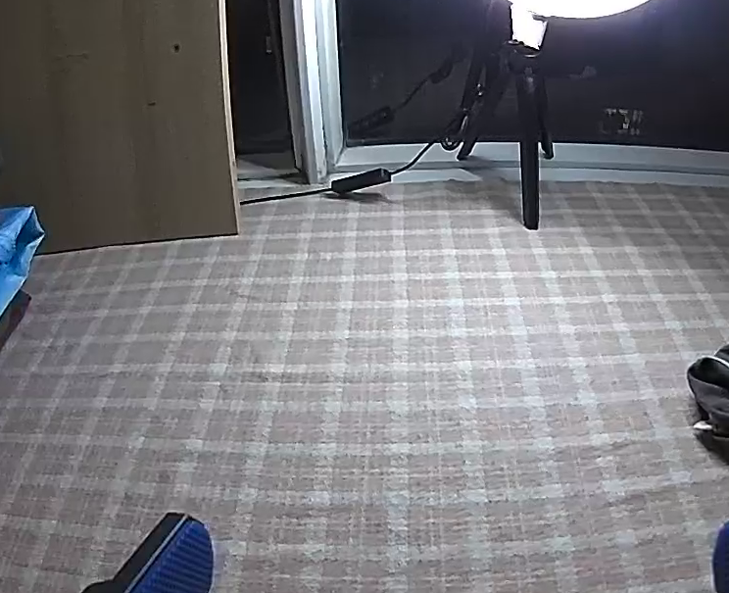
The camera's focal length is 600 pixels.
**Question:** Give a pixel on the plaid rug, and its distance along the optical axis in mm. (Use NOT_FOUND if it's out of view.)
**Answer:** <459, 376>, 437 millimetres

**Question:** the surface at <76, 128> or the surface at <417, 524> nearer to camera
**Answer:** surface at <417, 524>

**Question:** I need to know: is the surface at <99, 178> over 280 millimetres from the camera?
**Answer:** Yes

